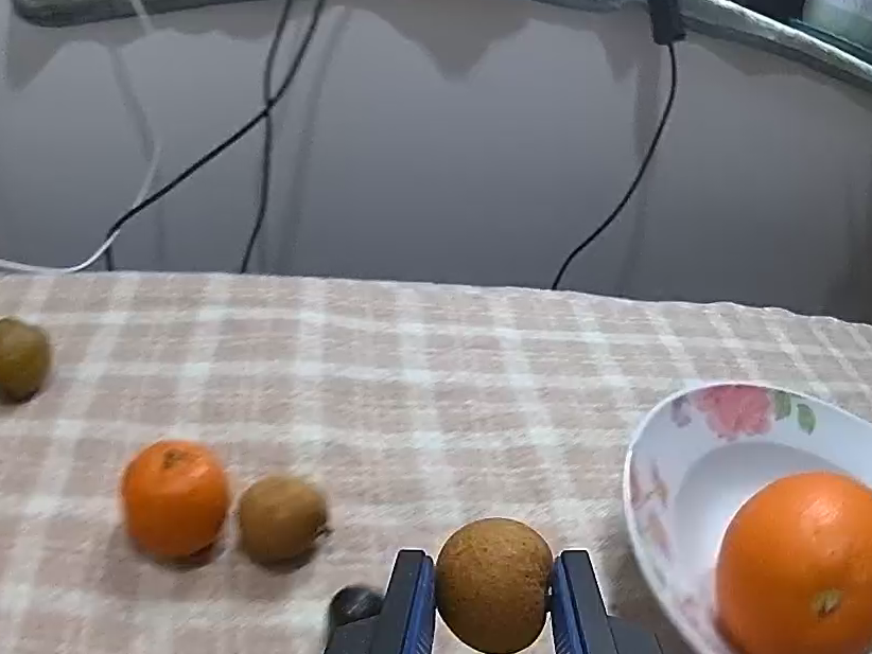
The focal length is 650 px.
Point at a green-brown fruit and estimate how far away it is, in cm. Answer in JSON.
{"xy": [496, 566], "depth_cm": 11.9}
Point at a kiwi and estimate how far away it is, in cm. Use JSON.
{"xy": [279, 523], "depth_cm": 18.8}
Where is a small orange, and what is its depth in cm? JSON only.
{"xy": [815, 551], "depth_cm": 15.7}
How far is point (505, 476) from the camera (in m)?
0.250
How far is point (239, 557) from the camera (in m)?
0.196
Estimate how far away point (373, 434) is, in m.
0.252
